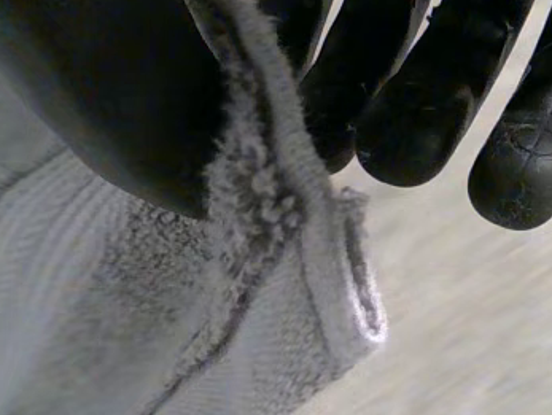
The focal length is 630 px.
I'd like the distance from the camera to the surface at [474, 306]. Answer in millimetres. Approximately 522 millimetres.
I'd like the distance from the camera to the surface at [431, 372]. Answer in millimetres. Approximately 515 millimetres.
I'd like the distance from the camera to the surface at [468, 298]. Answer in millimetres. Approximately 525 millimetres.
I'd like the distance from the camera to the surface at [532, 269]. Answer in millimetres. Approximately 520 millimetres.
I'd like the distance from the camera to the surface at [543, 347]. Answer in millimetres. Approximately 503 millimetres.
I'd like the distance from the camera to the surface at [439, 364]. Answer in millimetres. Approximately 516 millimetres.
